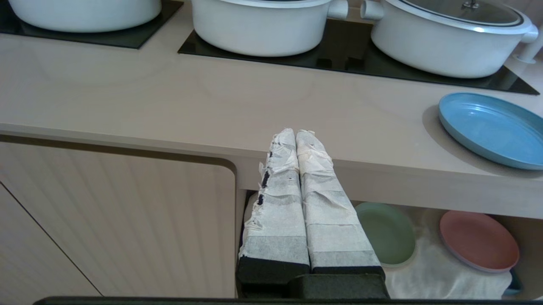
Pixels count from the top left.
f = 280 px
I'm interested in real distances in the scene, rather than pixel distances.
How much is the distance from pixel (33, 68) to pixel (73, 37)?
5.5 in.

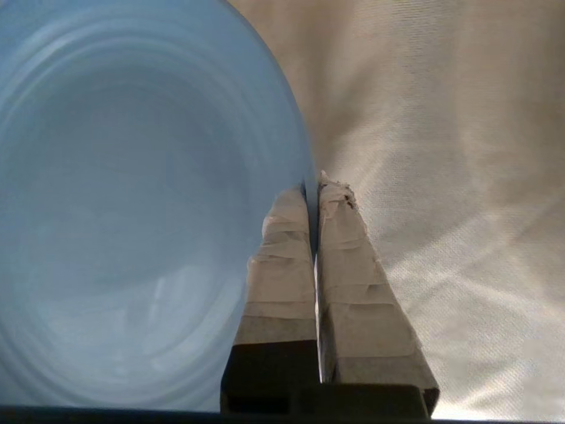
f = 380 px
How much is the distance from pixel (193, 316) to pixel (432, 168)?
4.5 in.

